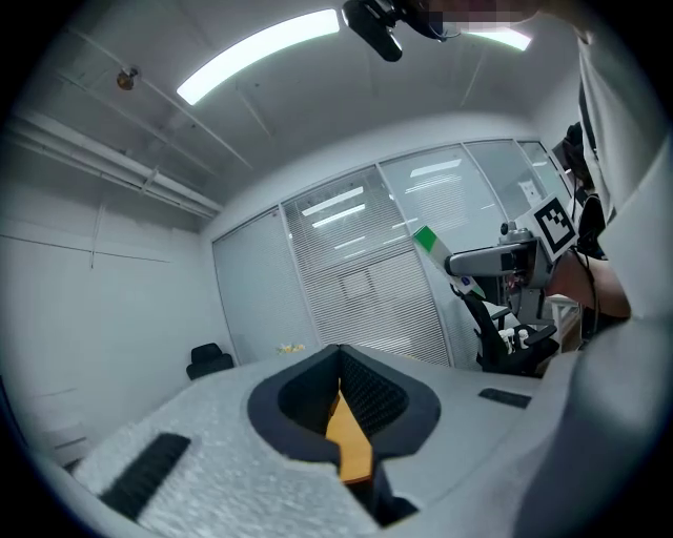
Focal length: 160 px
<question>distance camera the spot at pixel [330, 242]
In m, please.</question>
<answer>about 1.48 metres</answer>
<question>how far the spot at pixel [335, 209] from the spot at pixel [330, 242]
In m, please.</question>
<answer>about 0.34 metres</answer>
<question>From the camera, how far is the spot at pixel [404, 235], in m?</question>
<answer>about 1.36 metres</answer>
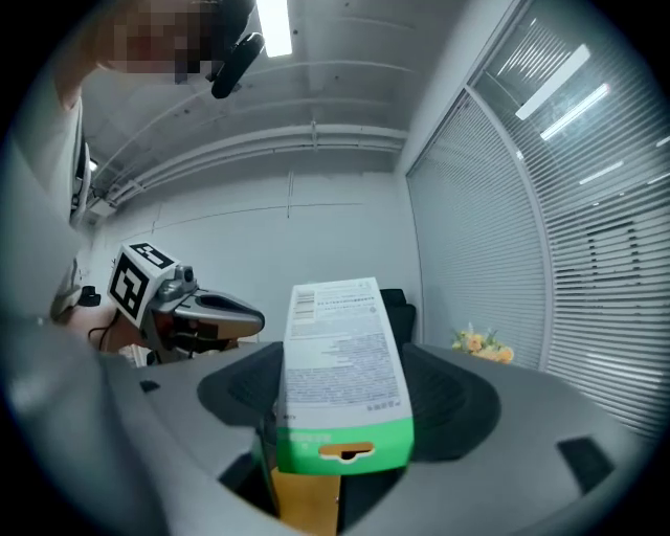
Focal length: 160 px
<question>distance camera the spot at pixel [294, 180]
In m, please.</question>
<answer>about 1.82 metres</answer>
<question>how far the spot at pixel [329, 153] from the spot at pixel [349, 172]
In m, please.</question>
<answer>about 0.42 metres</answer>
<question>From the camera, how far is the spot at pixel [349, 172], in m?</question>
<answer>about 1.86 metres</answer>
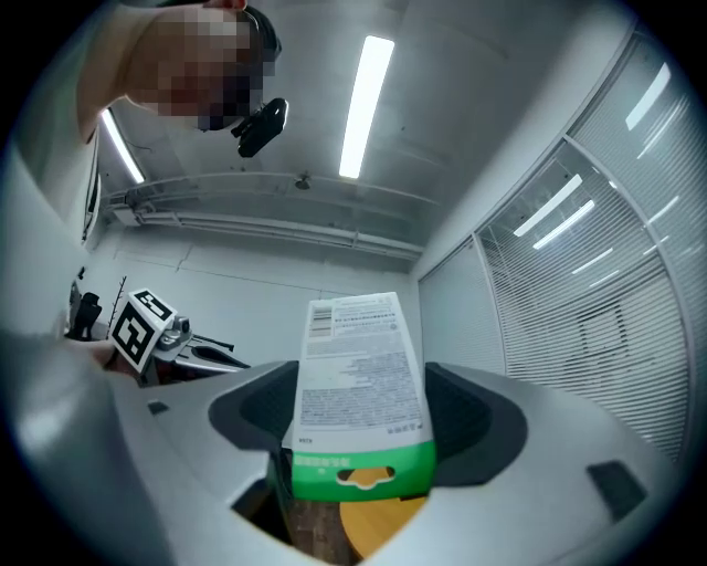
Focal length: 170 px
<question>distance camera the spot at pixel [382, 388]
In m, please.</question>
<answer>about 0.08 metres</answer>
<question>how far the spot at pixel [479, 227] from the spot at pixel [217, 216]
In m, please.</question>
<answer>about 3.17 metres</answer>
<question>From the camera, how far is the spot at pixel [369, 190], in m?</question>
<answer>about 2.49 metres</answer>
